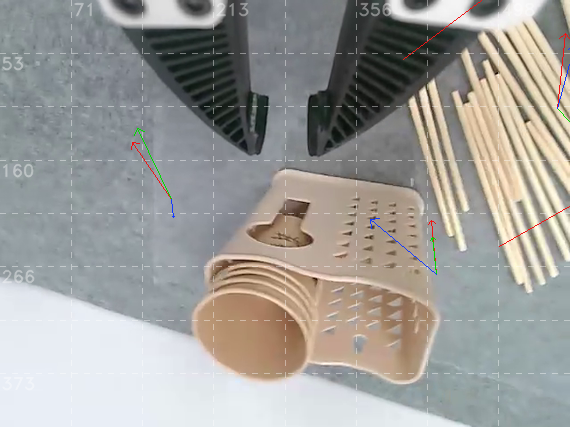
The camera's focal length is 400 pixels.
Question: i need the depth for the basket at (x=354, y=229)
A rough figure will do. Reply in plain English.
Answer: It's about 30 centimeters away.

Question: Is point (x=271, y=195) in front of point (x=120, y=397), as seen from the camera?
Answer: yep

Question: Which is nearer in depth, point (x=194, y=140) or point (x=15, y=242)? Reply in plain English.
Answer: Pretty sure it's point (x=194, y=140).

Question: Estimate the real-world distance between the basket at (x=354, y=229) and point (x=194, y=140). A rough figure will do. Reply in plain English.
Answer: It comes to 20 centimeters.

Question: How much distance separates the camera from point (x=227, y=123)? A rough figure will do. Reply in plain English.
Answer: Its depth is about 11 centimeters.

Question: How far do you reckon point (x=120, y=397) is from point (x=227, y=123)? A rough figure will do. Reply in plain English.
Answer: Around 48 centimeters.

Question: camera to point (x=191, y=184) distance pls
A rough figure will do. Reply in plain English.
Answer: Somewhere near 43 centimeters.

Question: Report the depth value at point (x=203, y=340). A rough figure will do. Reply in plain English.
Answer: 26 centimeters or so.

